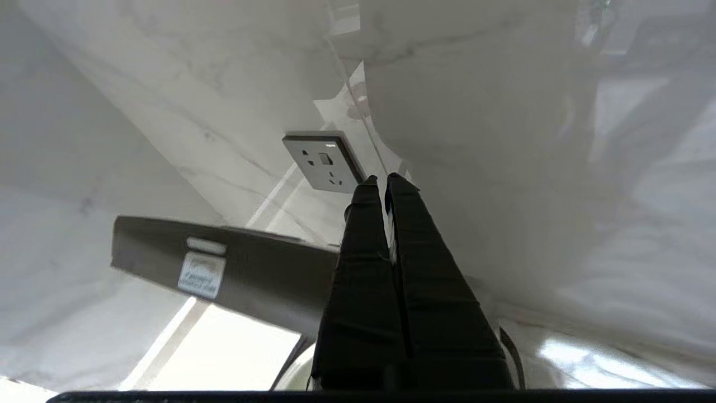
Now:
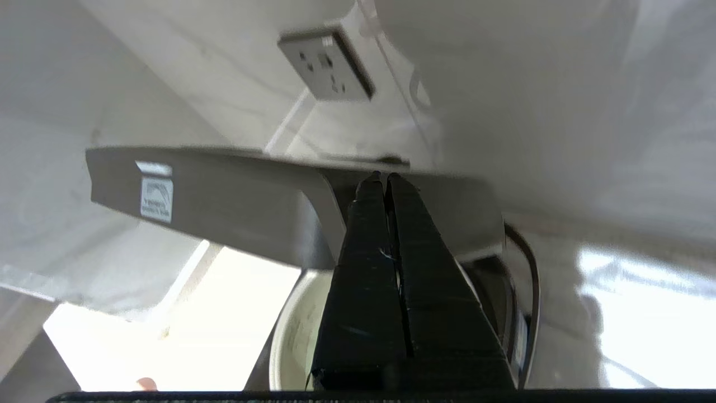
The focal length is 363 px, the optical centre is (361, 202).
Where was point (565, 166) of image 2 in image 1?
[540, 264]
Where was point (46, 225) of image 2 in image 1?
[18, 295]
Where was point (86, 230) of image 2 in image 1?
[60, 301]
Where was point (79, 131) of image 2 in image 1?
[71, 200]
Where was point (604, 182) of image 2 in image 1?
[576, 280]
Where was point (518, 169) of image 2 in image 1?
[498, 263]
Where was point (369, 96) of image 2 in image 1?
hidden
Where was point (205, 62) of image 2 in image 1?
[207, 143]
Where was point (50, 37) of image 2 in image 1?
[60, 112]
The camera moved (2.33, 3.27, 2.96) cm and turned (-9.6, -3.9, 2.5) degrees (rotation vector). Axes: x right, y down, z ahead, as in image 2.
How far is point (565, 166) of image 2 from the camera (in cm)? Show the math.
Same point in image 1: (540, 264)
Lens distortion: small
Corrected for the turn = (540, 264) rotated by (9.6, 3.9, -2.5) degrees = (571, 195)
Shift in y = 195 - 166 = 29 px
Pixels from centre = 195 - 202 = -7 px
Depth = (focal length * move down - pixels from centre * move ahead) / shift = (363 * 3.27 - (-7) * 2.96) / 29 = (1187.01 - (-20.72)) / 29 = 1207.73 / 29 = 41.6 cm
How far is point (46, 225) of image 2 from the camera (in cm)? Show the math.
Same point in image 1: (18, 295)
Lens distortion: small
Corrected for the turn = (18, 295) rotated by (9.6, 3.9, -2.5) degrees = (74, 242)
Shift in x = 74 - 46 = 28 px
Pixels from centre = 74 - 361 = -287 px
Depth = (focal length * move right - pixels from centre * move ahead) / shift = (363 * 2.33 - (-287) * 2.96) / 28 = (845.79 - (-849.52)) / 28 = 1695.31 / 28 = 60.5 cm
